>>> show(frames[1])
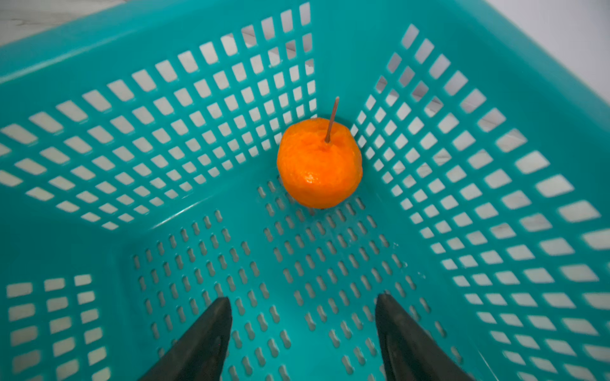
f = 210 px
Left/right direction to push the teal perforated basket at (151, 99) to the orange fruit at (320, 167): right.
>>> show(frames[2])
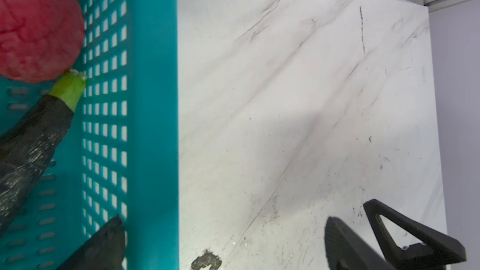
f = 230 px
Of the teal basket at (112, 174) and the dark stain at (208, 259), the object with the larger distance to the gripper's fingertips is the dark stain.
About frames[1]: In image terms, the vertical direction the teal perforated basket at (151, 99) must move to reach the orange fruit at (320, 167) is down.
